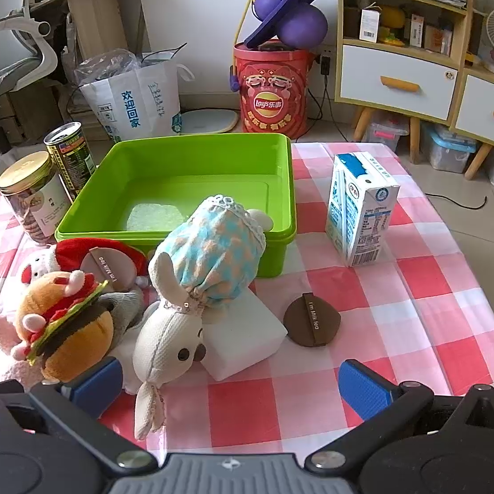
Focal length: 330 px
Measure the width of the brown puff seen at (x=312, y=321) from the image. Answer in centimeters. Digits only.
5.3
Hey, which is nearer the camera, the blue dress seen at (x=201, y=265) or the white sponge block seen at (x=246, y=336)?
blue dress
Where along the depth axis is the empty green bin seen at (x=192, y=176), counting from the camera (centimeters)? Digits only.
46.2
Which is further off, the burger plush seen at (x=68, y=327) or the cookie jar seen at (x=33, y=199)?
cookie jar
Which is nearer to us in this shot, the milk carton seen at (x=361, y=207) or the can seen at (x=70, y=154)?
milk carton
